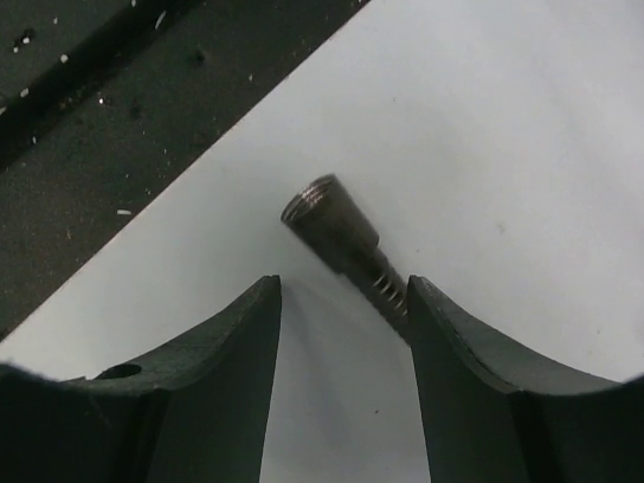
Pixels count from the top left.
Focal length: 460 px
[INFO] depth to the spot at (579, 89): 185 mm.
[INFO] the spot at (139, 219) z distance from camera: 141 mm.
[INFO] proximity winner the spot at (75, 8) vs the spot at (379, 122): The spot at (75, 8).
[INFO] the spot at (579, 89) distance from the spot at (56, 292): 205 mm.
